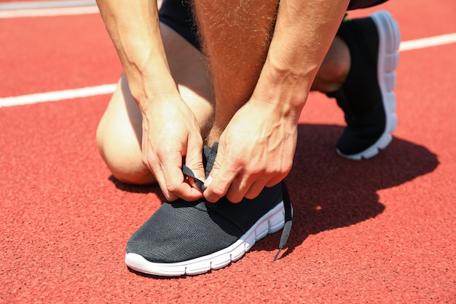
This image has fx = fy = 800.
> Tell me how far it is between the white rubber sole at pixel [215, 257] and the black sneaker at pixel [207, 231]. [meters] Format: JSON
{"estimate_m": 0.040}
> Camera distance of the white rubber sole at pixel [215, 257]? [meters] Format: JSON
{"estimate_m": 1.170}
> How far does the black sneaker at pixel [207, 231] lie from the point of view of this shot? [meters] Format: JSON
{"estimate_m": 1.176}
